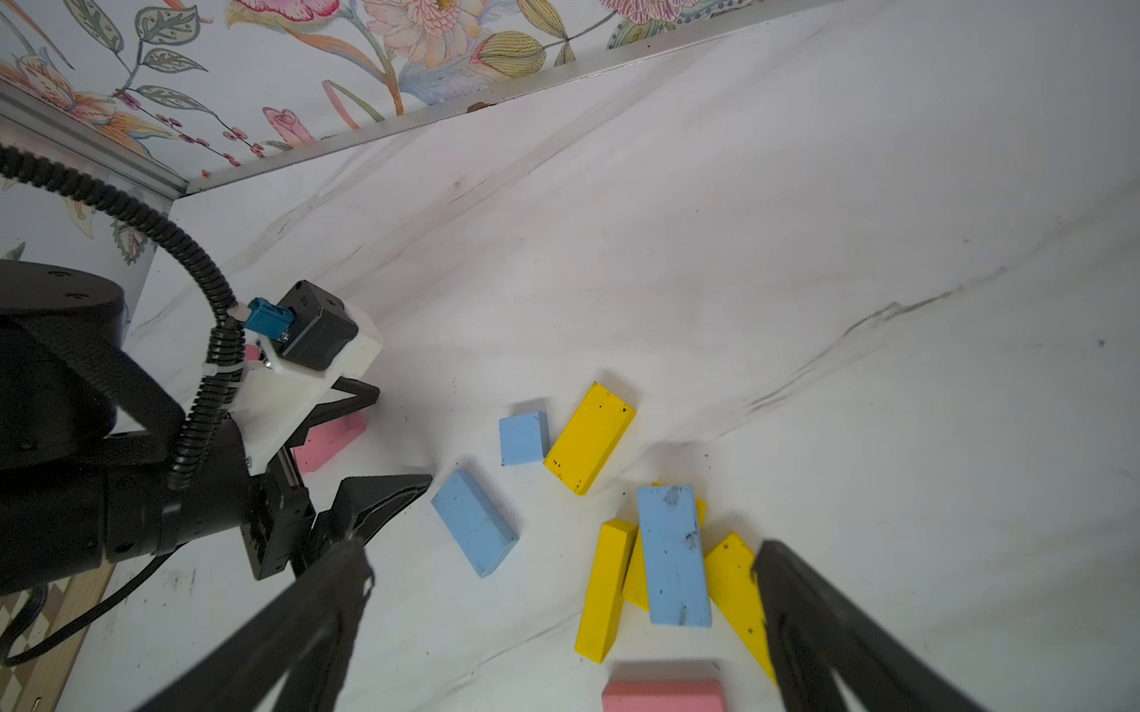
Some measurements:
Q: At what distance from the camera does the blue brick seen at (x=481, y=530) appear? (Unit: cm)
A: About 25.9 cm.
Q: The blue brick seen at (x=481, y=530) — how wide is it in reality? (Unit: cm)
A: Somewhere near 3.3 cm.
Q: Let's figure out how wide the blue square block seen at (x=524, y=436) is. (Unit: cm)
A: I'd estimate 3.3 cm.
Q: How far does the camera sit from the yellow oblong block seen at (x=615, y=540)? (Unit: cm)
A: Approximately 21.4 cm.
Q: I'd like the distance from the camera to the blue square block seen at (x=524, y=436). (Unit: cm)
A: It's roughly 26.6 cm from the lens.
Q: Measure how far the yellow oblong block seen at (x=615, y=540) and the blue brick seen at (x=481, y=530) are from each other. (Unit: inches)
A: Approximately 3.7 in.
